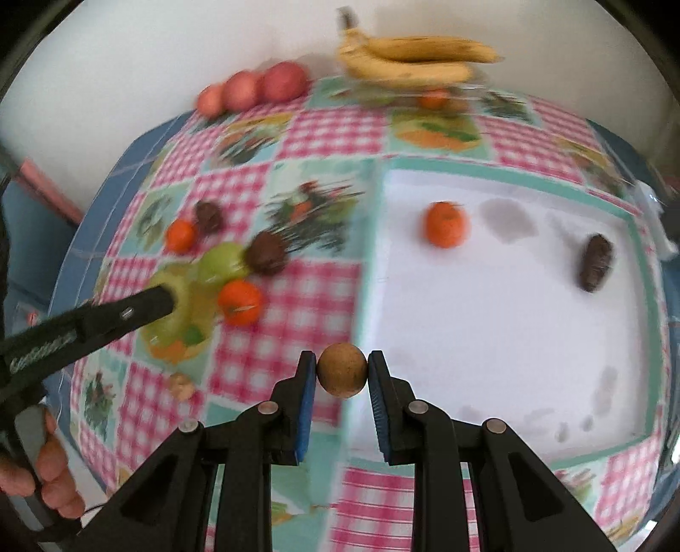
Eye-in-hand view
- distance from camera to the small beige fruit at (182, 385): 17.6 cm
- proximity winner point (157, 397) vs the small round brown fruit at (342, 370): the small round brown fruit at (342, 370)
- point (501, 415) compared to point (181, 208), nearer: point (501, 415)
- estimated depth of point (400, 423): 7.3 cm
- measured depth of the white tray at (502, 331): 16.1 cm
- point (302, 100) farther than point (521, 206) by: 13.6 cm
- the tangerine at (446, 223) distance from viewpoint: 16.9 cm
